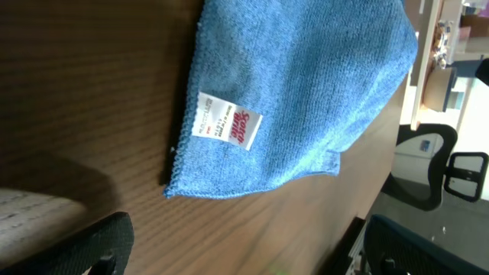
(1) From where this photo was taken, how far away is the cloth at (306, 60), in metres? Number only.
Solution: 0.175
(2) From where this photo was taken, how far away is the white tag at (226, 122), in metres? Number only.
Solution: 0.128
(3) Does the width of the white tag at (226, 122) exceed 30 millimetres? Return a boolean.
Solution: False
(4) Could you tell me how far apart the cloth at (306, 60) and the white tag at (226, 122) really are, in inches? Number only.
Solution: 3.3
